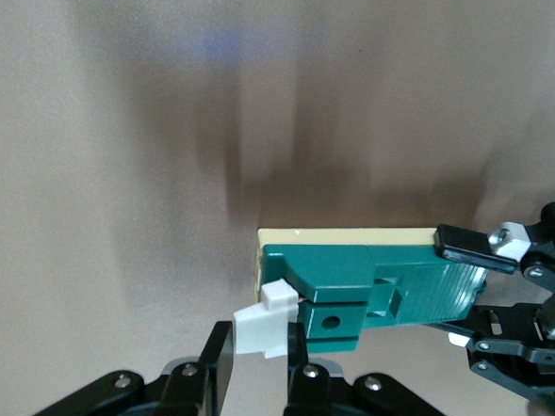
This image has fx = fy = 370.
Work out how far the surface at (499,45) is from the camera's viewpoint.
165 millimetres
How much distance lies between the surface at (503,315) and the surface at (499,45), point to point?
149 millimetres
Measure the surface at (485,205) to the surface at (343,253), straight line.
94 millimetres
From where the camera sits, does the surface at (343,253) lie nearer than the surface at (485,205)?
yep
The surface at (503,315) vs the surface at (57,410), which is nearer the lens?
the surface at (57,410)
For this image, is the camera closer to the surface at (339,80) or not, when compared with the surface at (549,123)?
yep
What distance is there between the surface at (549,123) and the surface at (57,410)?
242 millimetres
